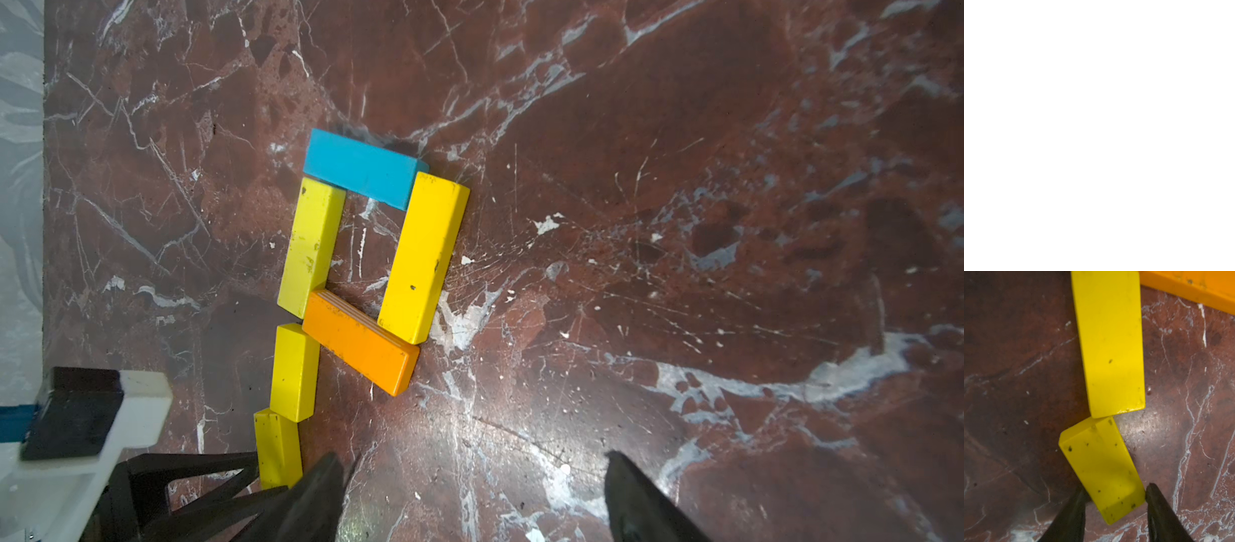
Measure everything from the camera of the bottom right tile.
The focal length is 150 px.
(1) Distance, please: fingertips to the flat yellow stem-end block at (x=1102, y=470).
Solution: 2.2 cm
